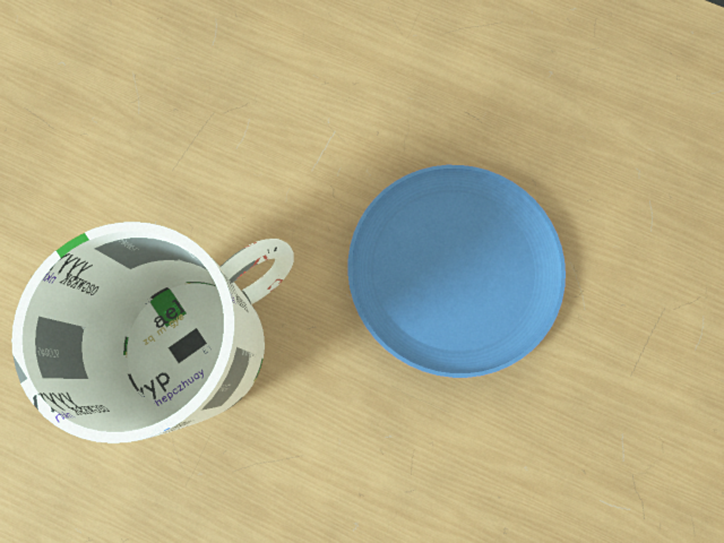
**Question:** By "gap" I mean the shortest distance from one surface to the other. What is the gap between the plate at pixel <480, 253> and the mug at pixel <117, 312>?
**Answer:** 4.1 cm

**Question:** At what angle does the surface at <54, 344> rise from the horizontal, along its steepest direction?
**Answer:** 89 deg

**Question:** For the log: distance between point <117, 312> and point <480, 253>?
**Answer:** 22.0 cm

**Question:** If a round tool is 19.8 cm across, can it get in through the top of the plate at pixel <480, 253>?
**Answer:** no

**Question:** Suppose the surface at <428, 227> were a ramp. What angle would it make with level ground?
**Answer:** 0 deg

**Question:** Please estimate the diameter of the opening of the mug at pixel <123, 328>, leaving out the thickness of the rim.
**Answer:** 8.7 cm

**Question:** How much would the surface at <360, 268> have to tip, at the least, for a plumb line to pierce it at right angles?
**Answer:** 24 deg

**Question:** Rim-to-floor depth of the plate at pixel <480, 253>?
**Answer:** 0.7 cm

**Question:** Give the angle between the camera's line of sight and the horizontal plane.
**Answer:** 78 deg

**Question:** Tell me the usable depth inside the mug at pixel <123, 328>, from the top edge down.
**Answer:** 10.5 cm

